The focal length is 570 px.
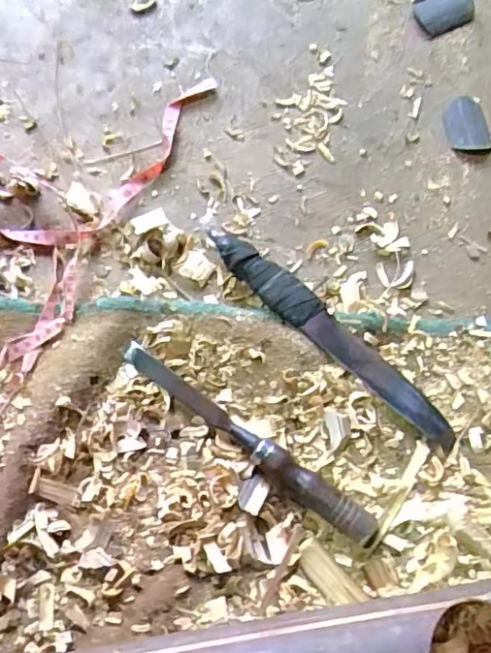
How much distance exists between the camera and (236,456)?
459 millimetres

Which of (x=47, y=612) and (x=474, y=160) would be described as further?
(x=474, y=160)

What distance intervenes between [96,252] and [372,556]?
349mm

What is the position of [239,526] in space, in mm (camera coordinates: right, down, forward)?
(-5, 156, 440)

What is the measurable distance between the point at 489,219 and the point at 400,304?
0.416 ft

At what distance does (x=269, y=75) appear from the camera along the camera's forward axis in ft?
1.917

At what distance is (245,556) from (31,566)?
0.532 ft

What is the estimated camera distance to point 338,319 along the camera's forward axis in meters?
0.497

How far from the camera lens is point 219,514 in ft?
1.469

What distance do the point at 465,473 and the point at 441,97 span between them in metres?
0.371

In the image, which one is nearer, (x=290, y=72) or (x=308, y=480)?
(x=308, y=480)

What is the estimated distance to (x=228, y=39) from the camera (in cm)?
59.6

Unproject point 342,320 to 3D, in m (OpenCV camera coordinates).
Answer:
(0.084, -0.005, 0.495)

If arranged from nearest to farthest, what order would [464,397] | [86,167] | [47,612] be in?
[47,612] → [464,397] → [86,167]

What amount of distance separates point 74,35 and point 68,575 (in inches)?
20.25

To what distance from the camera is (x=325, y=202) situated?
54.4 centimetres

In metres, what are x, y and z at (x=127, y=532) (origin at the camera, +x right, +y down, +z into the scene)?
(-0.092, 0.161, 0.444)

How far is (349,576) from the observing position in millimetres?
434

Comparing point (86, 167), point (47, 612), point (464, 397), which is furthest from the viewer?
point (86, 167)

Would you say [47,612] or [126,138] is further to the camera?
[126,138]

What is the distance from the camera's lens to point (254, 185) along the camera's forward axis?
546 mm

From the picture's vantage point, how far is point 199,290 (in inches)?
20.23

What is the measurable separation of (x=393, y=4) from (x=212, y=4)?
193 millimetres
